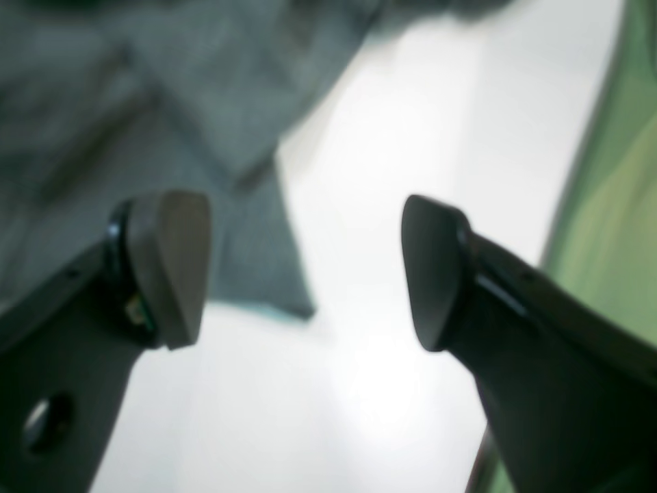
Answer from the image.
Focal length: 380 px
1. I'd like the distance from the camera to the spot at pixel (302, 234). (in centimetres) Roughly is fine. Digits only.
22
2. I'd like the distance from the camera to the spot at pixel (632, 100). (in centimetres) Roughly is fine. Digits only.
32
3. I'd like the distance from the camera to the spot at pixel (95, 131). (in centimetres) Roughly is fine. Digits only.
19
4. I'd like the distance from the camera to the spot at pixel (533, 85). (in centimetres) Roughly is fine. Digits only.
28
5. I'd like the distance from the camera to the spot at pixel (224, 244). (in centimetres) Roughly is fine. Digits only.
21
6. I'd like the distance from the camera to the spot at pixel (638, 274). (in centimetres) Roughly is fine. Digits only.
32
